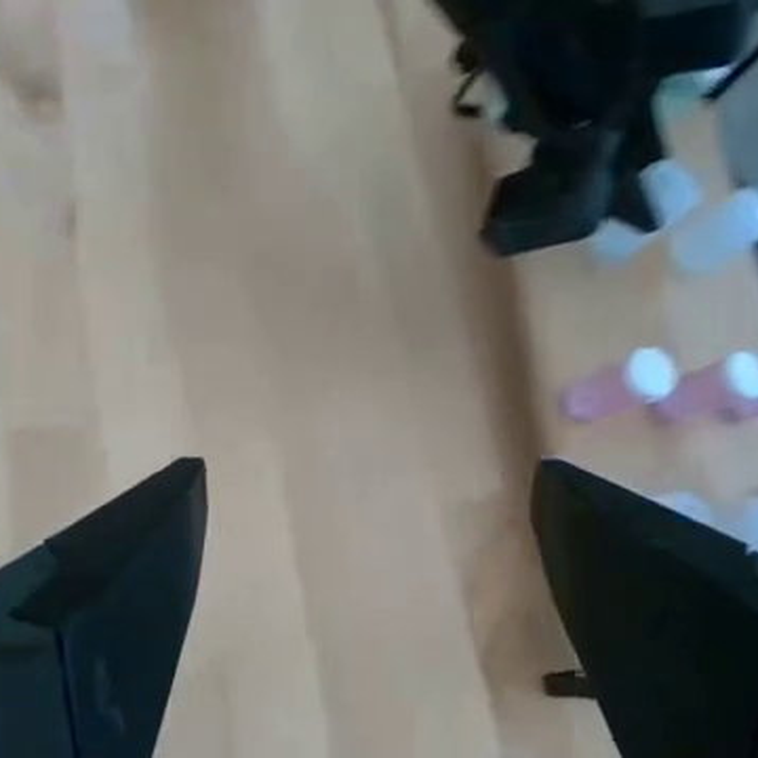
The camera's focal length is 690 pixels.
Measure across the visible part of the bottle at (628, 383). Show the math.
True span ≈ 6.6 cm
Opposite edges: (567, 415), (672, 362)
Span in pixels = √((672 − 567)² + (415 − 362)²) = 118 px
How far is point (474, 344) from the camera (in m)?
0.450
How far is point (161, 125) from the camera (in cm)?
43.8
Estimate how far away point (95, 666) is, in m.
0.066
